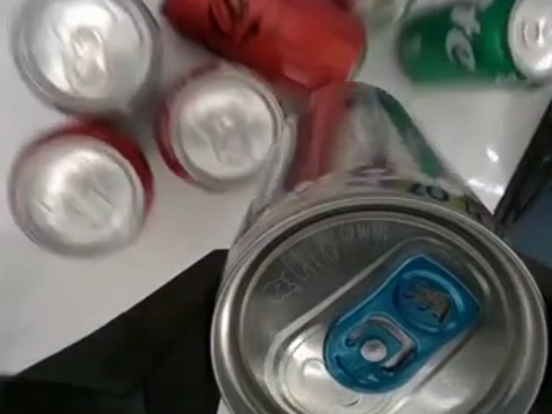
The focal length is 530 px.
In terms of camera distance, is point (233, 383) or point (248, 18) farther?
point (248, 18)

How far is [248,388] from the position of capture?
82 millimetres

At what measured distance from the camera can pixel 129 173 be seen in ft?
0.78

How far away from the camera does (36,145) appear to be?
231 mm

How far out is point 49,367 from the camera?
0.06m

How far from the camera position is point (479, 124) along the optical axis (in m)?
0.42

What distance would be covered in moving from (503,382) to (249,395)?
3.9 cm

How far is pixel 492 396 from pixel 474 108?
0.37 meters

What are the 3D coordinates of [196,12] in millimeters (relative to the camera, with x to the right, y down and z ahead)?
(-45, -109, 291)

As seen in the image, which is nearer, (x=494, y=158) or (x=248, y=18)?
(x=248, y=18)

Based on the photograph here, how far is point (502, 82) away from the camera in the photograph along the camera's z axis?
298 millimetres

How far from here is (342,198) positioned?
0.08 metres

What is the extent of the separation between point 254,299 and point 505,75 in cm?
26.4

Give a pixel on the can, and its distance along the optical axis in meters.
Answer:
[376, 330], 0.080 meters

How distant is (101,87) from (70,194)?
49 millimetres

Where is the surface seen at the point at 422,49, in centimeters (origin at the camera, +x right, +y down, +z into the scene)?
(9.8, -10.5, 34.6)

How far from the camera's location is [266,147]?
25.2cm

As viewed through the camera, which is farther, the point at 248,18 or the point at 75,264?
the point at 75,264
